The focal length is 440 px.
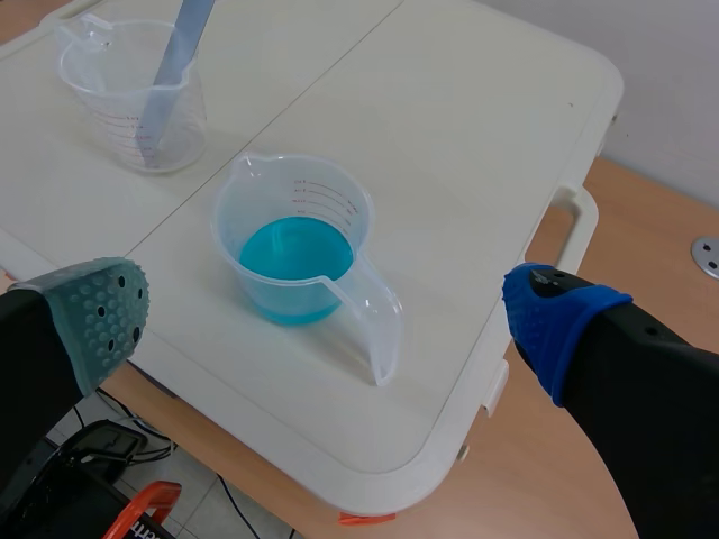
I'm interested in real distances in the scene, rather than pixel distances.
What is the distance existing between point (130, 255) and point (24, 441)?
0.916 feet

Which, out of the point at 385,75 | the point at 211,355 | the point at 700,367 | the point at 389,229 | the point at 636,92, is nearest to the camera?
the point at 700,367

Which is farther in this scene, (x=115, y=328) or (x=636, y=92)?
(x=636, y=92)

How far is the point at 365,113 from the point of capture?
1.411 feet

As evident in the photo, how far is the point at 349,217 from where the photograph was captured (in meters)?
0.30

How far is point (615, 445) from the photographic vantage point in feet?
0.26

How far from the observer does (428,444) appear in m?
0.28

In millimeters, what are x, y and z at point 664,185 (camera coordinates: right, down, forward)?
(514, -140, 748)

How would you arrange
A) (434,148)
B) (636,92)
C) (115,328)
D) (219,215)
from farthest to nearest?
(636,92) → (434,148) → (219,215) → (115,328)

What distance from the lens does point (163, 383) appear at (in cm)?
28.8

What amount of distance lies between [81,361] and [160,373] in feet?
0.73

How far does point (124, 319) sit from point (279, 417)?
0.664 ft

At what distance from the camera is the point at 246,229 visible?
0.30 metres

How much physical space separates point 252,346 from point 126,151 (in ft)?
0.60

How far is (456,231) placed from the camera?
371 mm

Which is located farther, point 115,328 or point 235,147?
point 235,147

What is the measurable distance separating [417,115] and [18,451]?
0.42 metres

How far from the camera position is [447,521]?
0.46 meters

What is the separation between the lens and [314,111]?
0.42 meters

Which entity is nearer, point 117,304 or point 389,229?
point 117,304

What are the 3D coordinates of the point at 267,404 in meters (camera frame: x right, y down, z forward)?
(-0.064, 0.090, 0.287)

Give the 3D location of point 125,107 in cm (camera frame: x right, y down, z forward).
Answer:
(-16.2, -10.8, 29.3)

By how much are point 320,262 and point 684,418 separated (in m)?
0.28
